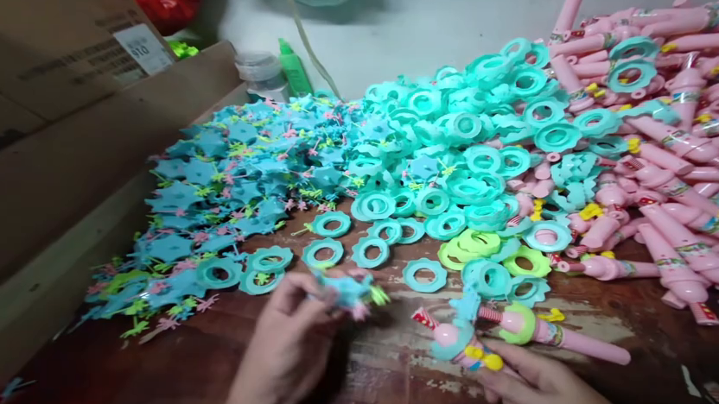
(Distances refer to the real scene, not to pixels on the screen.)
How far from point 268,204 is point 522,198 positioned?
0.39 m

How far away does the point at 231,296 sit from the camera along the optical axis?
396 millimetres

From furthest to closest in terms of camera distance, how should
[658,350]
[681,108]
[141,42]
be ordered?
1. [141,42]
2. [681,108]
3. [658,350]

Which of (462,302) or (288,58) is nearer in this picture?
(462,302)

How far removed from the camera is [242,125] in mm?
473

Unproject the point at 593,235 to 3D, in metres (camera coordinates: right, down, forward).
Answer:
(0.298, 0.057, 0.302)

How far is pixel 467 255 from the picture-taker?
349 mm

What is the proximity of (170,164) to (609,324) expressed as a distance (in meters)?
0.67

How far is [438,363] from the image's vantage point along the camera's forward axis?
0.964ft

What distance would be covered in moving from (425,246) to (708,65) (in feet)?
1.75

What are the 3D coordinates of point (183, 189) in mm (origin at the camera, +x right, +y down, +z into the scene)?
(-246, -24, 437)

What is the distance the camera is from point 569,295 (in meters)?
0.32

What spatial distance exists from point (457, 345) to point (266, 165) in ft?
1.14

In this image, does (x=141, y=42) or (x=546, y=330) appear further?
(x=141, y=42)

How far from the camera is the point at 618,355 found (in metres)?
0.25

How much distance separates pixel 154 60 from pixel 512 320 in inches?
28.28

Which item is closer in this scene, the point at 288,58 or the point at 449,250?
the point at 449,250

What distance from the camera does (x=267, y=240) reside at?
0.46 meters

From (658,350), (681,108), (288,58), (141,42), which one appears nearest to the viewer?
(658,350)

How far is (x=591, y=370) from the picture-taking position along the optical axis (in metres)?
0.26

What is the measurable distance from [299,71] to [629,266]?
781 millimetres

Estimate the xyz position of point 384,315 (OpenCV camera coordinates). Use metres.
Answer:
(0.034, 0.187, 0.337)

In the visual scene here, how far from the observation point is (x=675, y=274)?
0.874 feet
